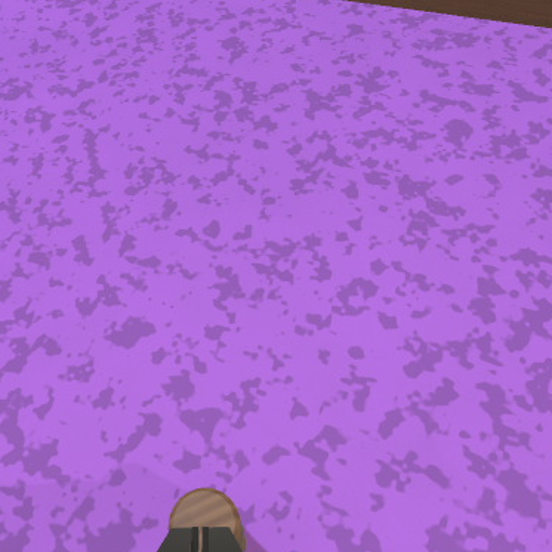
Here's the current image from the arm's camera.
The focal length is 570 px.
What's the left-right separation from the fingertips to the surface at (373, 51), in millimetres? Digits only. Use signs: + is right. 87
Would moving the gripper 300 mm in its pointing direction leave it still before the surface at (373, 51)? no
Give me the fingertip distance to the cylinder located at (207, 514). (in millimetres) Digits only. 12
